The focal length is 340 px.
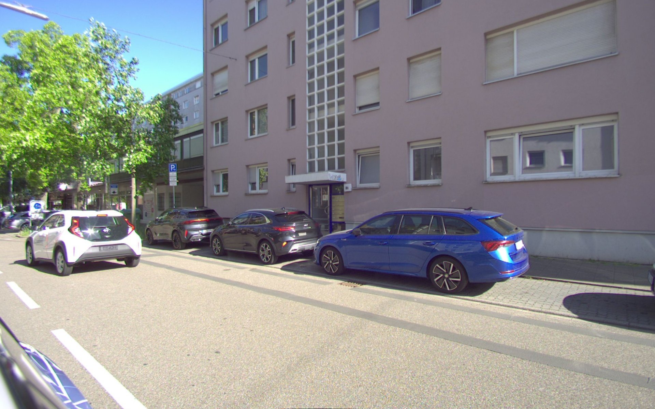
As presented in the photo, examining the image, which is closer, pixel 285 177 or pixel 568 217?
pixel 568 217

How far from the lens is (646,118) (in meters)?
7.48

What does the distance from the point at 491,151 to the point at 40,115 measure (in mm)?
25739

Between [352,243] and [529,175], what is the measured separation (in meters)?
5.48

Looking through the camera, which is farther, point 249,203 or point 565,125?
point 249,203

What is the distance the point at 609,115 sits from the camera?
803 cm

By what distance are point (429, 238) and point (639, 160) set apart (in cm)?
546

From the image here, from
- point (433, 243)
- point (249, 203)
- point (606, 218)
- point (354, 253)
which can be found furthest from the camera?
point (249, 203)

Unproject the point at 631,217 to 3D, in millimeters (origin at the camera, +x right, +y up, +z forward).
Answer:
(6942, -318, 7632)

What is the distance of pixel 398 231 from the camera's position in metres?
6.70

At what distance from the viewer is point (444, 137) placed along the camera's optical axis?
10451 mm

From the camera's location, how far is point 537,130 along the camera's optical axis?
9.03 metres

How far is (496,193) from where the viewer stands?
951cm

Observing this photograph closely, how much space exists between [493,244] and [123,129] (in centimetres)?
1914

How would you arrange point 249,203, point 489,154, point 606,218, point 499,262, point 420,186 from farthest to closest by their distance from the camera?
point 249,203 > point 420,186 > point 489,154 > point 606,218 > point 499,262

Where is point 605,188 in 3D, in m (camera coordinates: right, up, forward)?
(6.60, 0.32, 7.93)

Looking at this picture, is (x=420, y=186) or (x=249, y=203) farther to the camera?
(x=249, y=203)

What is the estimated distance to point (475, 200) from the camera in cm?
985

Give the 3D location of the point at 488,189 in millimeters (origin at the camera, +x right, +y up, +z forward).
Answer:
(4690, 380, 9637)

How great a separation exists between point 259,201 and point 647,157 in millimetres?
13667

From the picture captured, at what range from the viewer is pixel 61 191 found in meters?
41.7

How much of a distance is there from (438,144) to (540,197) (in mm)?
3256

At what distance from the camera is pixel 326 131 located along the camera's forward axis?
13882 mm
